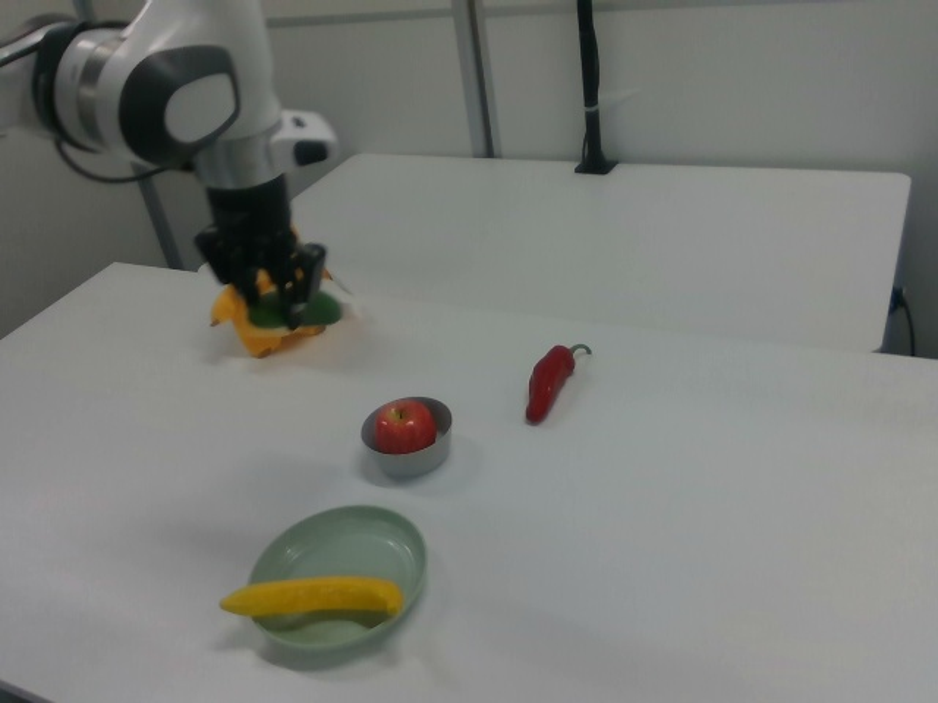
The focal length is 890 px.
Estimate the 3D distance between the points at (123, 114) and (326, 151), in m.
0.20
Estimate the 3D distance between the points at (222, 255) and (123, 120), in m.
0.26
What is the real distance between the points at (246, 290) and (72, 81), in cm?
29.2
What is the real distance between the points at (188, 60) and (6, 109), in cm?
14.9
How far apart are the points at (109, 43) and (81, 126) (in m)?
0.07
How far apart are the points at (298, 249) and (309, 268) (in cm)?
2.2
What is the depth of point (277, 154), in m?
0.80
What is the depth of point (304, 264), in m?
0.86
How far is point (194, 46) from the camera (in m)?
0.70
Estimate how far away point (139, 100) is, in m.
0.66
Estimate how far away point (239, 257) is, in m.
0.88
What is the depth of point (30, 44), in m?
0.70
